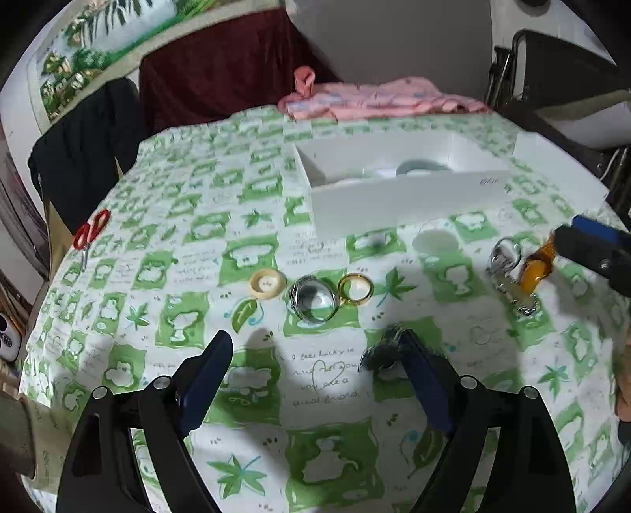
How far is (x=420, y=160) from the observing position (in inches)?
9.12

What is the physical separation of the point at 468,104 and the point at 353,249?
599 millimetres

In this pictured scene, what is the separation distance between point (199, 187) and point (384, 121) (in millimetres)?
315

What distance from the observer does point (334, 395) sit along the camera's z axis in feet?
0.355

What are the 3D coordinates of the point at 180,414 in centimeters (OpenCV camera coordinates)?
(-4.4, 4.7, 5.9)

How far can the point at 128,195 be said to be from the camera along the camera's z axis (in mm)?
309

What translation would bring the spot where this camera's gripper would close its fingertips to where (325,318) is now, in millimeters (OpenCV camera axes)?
(5, -6, 8)

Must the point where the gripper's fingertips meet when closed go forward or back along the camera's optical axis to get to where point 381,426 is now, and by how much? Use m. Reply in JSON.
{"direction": "back", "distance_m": 0.036}

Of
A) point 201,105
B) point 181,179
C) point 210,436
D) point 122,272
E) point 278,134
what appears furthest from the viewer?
point 201,105

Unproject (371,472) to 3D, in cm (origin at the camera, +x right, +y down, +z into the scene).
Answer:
(2.5, 9.2, 7.9)

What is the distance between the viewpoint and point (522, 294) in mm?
121

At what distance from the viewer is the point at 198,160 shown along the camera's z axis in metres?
0.333

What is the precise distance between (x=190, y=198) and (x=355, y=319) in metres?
0.234

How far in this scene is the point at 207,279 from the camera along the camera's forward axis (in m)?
0.166

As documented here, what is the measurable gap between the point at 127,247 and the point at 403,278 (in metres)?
0.275

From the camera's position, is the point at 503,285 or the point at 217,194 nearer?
the point at 503,285

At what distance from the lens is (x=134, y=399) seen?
5.9 centimetres

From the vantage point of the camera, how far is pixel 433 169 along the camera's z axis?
228 mm

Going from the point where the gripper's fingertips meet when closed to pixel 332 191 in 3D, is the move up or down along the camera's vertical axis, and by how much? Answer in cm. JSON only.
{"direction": "up", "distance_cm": 8.4}

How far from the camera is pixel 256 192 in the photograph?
234mm

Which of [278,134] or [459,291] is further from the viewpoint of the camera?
[278,134]

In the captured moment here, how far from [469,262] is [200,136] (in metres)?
0.539

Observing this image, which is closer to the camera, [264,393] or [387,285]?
[264,393]

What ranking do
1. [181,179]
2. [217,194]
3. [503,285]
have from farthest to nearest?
[181,179], [217,194], [503,285]

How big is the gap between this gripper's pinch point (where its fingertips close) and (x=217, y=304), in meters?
0.070

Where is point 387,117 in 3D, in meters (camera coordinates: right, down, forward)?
(0.127, -0.274, 0.364)

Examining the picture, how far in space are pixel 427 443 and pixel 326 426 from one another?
5.0 centimetres
